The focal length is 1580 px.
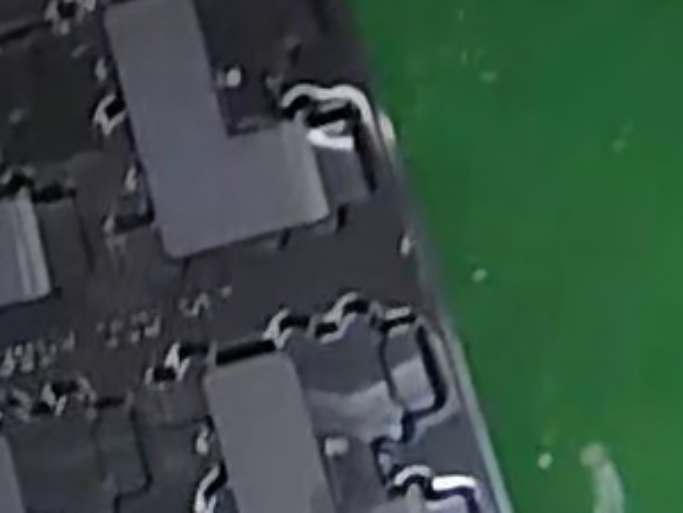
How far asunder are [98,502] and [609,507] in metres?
0.172

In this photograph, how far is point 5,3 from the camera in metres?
0.564

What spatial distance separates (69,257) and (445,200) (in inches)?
5.28

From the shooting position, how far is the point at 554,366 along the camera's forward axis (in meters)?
0.549

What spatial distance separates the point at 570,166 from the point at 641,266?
0.142ft

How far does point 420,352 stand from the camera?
1.754 feet

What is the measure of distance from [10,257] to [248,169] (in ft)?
0.288

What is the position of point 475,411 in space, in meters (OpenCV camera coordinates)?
(0.045, 0.052, 0.531)

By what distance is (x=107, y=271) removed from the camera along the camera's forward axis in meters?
0.539

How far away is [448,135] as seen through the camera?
1.869 ft

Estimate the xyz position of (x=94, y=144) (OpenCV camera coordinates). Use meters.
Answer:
(-0.087, -0.039, 0.551)

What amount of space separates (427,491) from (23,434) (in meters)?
0.136

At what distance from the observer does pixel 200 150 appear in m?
0.551

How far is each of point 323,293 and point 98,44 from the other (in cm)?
12.1

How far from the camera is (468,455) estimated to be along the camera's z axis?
20.73 inches

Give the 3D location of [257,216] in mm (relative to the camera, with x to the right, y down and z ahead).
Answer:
(-29, -14, 546)

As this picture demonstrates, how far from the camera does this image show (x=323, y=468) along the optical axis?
0.524 meters

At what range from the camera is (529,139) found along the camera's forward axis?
570 millimetres
